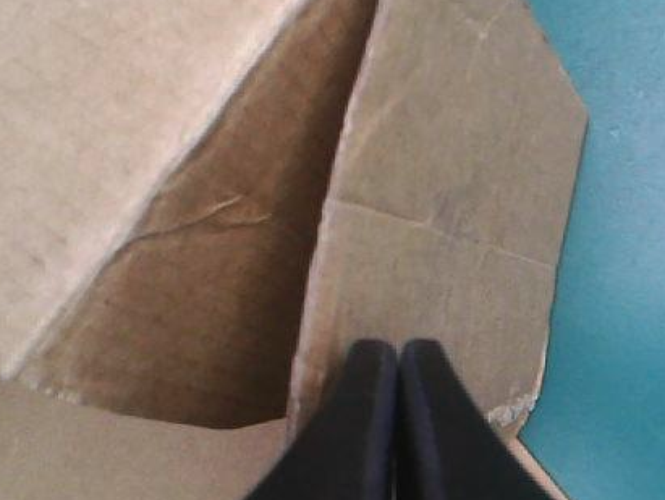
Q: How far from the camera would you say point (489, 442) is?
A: That's 9.1cm.
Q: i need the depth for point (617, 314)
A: Close to 27.3cm.
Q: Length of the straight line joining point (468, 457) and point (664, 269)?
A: Just about 20.7cm.
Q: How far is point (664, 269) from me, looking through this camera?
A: It's roughly 26.9cm from the lens.
